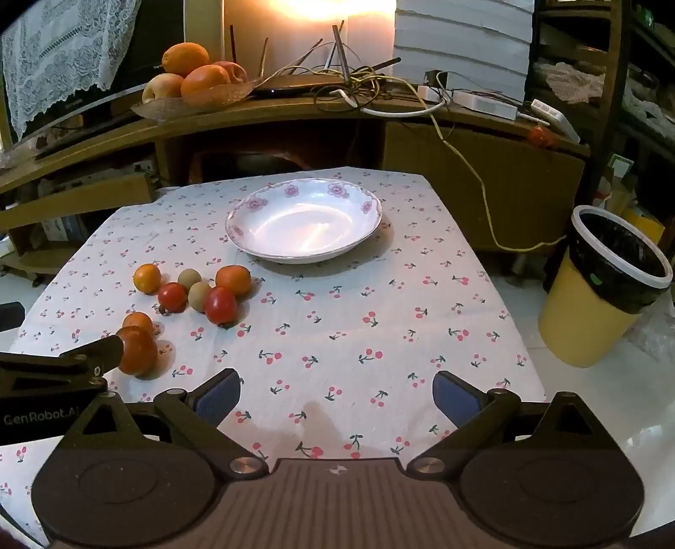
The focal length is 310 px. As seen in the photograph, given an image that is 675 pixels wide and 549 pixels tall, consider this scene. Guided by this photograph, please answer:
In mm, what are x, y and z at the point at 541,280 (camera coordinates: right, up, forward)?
(553, 46, 734)

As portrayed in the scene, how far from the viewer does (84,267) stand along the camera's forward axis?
1.092ft

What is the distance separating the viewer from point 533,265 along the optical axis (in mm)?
723

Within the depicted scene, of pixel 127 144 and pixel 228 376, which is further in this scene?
pixel 127 144

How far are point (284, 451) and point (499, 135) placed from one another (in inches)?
22.79

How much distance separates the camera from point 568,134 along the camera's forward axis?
50.5 centimetres

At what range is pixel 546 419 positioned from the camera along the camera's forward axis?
0.06m

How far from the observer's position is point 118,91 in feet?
1.62

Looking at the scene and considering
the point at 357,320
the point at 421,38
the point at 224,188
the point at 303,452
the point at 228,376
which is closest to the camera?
the point at 228,376

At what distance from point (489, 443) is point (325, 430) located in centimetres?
15.4

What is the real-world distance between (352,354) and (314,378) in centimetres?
3.6

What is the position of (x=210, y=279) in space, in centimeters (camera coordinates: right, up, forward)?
(-14.1, 1.9, 31.9)

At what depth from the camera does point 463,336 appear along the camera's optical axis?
0.822 ft

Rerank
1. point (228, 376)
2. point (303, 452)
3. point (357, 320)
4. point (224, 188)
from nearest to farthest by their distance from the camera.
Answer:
point (228, 376), point (303, 452), point (357, 320), point (224, 188)

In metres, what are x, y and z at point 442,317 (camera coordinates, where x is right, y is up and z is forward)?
(0.090, -0.018, 0.267)

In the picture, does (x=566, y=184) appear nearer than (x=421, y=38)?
Yes

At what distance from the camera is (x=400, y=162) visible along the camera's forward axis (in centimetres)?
50.1

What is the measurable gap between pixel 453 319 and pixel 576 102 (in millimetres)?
624

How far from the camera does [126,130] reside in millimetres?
436

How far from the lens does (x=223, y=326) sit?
0.878 ft

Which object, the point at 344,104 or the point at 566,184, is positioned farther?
the point at 566,184

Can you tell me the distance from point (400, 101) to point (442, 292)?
39.2cm

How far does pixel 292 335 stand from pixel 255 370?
4.5 cm
